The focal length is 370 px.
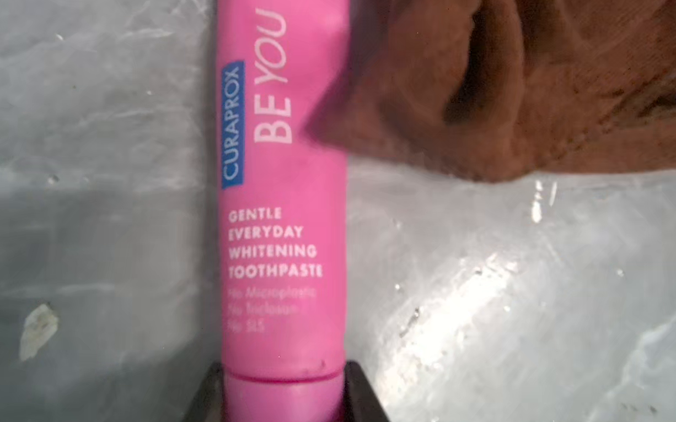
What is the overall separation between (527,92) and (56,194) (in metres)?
0.14

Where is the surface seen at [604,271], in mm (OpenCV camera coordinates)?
(80, 16, 125)

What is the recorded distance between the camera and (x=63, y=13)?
10.1 centimetres

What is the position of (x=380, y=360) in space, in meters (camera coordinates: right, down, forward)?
(0.011, 0.038, 0.109)

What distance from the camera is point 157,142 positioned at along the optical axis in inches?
4.05

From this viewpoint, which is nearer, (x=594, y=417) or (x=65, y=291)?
(x=65, y=291)

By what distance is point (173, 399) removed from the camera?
98mm

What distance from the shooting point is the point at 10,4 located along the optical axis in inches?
3.85

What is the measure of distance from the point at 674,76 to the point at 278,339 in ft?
0.46

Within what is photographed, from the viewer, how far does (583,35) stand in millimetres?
118

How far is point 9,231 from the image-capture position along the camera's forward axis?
9.3cm

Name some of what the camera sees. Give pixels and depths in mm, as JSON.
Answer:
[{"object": "toothpaste tube", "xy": [283, 193], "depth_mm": 86}]

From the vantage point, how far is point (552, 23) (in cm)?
11.2

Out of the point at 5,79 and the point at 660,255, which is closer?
the point at 5,79

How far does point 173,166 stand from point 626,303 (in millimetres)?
141

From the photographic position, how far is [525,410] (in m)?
0.12

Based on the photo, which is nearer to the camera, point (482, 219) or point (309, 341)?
point (309, 341)

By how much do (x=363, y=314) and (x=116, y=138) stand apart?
8.6 centimetres
